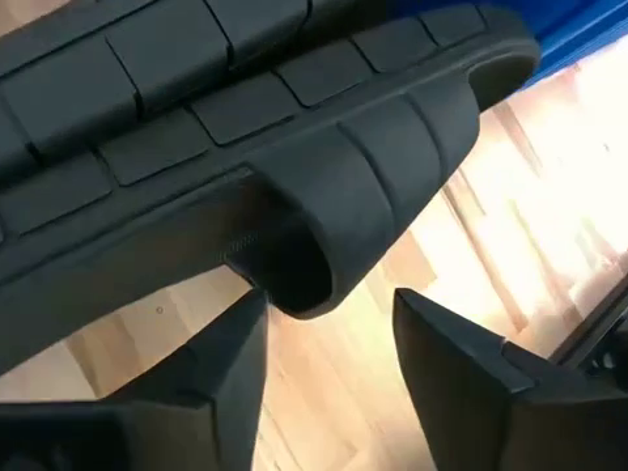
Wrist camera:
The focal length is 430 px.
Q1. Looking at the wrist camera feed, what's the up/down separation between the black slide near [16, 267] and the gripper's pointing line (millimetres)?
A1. A correction of 13mm up.

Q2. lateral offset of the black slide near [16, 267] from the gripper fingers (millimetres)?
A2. Approximately 77mm left.

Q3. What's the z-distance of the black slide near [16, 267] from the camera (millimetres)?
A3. That's 99mm.

